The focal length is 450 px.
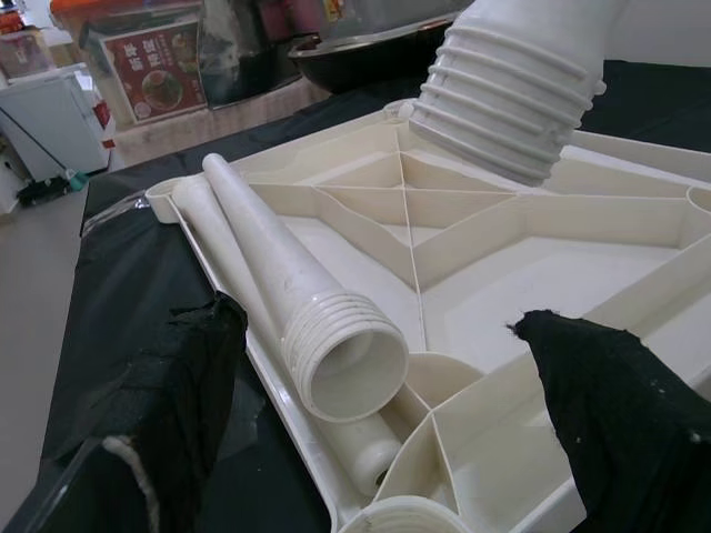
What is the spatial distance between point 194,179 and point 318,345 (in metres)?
0.37

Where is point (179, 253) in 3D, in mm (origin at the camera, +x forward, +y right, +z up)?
(451, -181, 13)

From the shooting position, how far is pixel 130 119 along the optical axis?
1.09 m

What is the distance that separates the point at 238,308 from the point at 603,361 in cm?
7.2

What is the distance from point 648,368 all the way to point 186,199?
0.47 metres

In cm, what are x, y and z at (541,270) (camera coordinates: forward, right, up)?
(31.0, 12.5, -0.3)

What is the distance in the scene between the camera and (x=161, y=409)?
0.06 meters

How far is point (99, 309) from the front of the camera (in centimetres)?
39.5

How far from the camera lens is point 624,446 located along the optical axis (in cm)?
6.8

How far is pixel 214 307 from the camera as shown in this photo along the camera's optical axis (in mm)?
93

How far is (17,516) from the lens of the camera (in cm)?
5.1

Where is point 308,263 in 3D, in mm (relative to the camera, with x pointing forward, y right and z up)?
(261, -30, 2)

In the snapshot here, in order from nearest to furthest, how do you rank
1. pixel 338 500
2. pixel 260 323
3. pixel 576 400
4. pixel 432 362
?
pixel 576 400
pixel 338 500
pixel 432 362
pixel 260 323

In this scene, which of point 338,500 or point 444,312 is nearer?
point 338,500

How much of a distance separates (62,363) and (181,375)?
34.2cm

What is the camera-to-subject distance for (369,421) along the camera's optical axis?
0.20 metres

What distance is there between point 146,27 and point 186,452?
119.3cm

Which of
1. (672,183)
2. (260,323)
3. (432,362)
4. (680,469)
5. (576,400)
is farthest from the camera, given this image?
(672,183)

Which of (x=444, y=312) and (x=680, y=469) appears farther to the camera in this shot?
(x=444, y=312)

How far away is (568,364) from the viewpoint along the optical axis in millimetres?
84

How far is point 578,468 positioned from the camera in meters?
0.08

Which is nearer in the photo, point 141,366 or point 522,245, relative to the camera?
point 141,366

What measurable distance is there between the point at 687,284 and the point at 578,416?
0.21 meters
